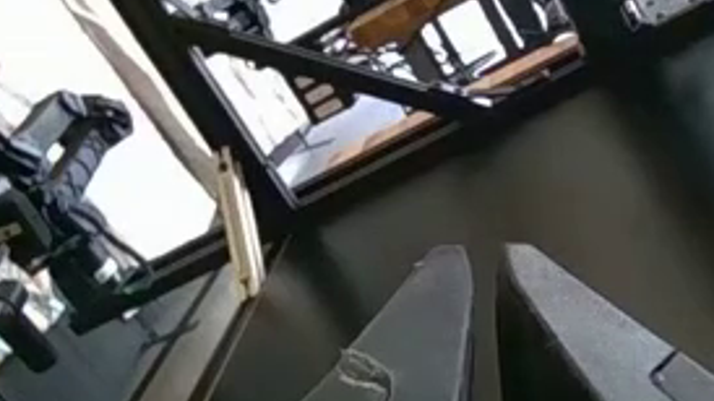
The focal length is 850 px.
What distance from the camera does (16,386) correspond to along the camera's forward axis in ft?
9.329

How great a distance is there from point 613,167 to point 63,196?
2.036 ft

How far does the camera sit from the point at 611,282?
454 mm

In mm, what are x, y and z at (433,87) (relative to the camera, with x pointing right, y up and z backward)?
(73, 106, -785)

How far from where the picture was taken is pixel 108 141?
1131 mm

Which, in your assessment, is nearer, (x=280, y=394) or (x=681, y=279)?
(x=681, y=279)

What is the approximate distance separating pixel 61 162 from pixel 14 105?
9.308 ft

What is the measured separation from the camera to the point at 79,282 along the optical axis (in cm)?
93.5

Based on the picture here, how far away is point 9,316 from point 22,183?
0.134 metres

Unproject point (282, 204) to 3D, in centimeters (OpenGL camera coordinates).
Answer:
(-7.2, -0.3, -85.0)

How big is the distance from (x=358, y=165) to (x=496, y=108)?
15.8 cm

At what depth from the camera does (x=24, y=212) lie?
83.0 cm

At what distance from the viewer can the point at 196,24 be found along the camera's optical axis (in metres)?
0.809

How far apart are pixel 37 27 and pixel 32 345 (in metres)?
2.981

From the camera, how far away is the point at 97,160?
108.3 cm

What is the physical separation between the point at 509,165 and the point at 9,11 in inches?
131.15

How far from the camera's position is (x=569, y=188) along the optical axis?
0.581 metres

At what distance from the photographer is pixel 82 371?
3.161 m

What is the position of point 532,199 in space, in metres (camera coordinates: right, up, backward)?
(0.127, 0.001, -0.601)
